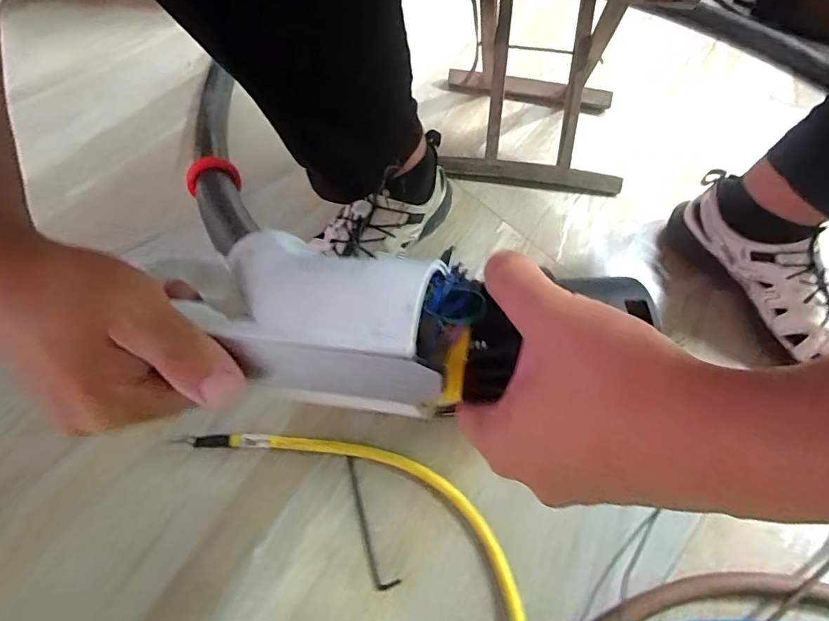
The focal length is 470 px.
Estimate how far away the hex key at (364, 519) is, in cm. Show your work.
Opposite edges: (345, 459), (395, 587)
Real size: about 11.3 cm
Size in the image = sqrt((395 - 345)^2 + (587 - 459)^2) = 137 px
Distance = focal length * real size / size in the image = 470 * 11.3 / 137 = 38.8 cm
